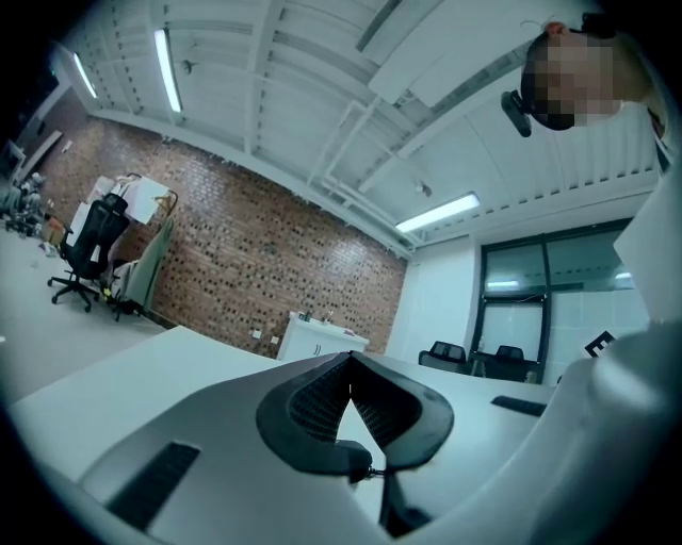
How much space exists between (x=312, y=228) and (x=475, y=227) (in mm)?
2382

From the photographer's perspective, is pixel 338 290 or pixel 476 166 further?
pixel 338 290

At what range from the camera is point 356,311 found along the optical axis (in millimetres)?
2445

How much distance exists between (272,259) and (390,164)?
1.822 meters

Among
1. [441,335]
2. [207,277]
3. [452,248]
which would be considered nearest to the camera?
[207,277]

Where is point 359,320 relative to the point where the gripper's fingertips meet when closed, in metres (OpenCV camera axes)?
(0.183, 0.702, 2.345)

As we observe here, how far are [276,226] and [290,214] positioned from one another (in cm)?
26.3

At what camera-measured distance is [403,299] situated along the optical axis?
2.778 metres

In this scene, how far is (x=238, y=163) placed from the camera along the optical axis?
1780mm

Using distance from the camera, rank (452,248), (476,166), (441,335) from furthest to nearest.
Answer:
(452,248) > (441,335) > (476,166)

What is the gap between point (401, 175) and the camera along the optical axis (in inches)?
71.92

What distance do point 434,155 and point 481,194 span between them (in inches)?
31.68

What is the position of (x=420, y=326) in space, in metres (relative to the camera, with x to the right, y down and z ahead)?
(1.092, 0.807, 2.241)

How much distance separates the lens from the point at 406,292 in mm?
2783

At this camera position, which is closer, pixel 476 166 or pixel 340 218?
pixel 476 166

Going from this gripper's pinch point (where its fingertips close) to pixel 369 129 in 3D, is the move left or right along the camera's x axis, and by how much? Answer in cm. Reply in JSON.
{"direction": "right", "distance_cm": 22.5}

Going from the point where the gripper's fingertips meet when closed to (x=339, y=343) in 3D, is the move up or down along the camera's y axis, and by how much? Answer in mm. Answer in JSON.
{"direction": "down", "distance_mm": 769}

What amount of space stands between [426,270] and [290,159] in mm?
2809

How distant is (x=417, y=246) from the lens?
2787 mm

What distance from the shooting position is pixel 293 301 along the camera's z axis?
79.91 inches

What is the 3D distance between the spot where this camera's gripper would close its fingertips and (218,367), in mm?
446

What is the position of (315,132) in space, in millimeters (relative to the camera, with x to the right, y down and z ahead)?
(-377, -1684, 1562)

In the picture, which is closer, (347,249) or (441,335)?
(441,335)

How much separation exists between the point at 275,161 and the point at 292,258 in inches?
61.41

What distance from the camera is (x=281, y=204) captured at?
206.3cm

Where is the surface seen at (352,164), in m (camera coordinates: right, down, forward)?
(0.063, -1.440, 1.914)

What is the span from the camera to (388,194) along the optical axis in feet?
7.256
